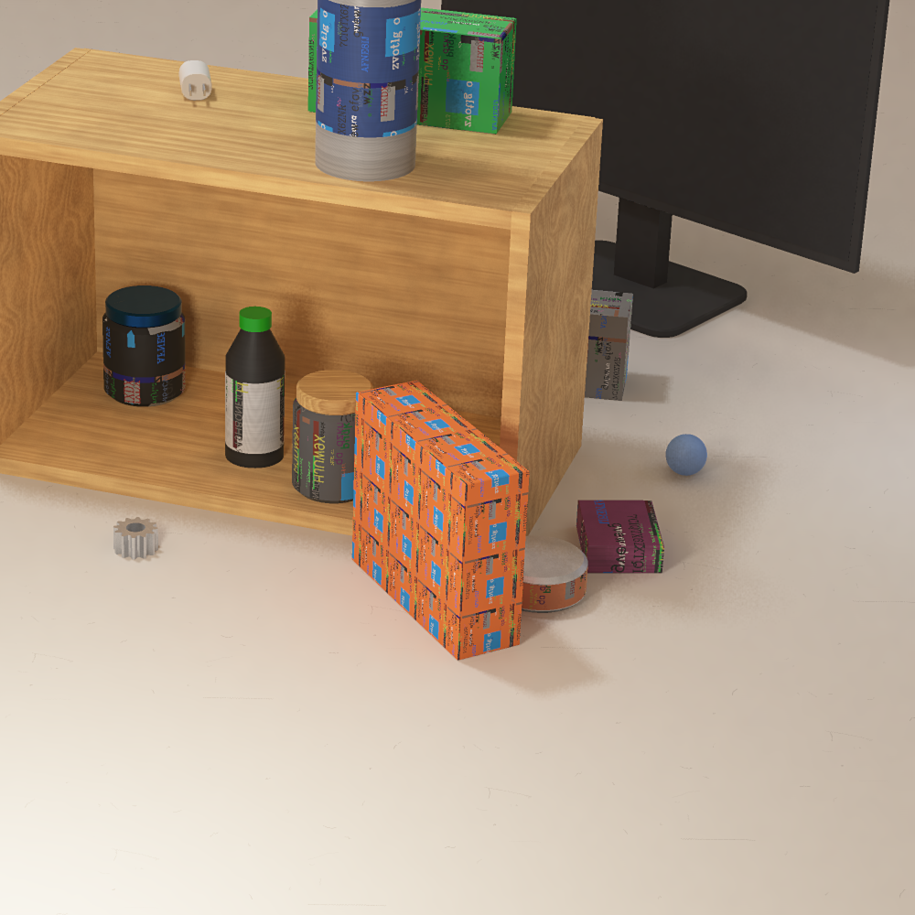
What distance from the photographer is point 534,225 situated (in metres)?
2.32

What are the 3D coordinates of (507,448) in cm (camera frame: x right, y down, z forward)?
(4.4, -0.8, 239.7)

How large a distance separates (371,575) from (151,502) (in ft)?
0.80

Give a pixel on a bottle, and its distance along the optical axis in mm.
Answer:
[254,392], 2525 mm

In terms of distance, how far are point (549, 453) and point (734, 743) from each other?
1.411ft

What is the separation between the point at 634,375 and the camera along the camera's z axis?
2.82m

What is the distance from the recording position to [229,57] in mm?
3687

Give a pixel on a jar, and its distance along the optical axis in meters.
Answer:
(144, 346), 2.633 meters

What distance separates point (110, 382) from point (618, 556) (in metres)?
0.56

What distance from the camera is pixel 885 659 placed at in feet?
7.62

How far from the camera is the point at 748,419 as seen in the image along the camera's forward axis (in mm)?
2735

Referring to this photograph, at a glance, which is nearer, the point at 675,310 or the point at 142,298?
the point at 142,298

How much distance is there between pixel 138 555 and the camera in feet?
7.97

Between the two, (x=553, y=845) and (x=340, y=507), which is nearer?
(x=553, y=845)

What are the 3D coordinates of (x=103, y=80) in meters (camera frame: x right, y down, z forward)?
(-0.332, -0.354, 2.561)

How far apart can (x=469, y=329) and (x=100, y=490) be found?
393 millimetres

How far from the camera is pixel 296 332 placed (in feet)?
8.87

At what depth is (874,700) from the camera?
2.26m

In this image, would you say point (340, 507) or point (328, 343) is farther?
point (328, 343)
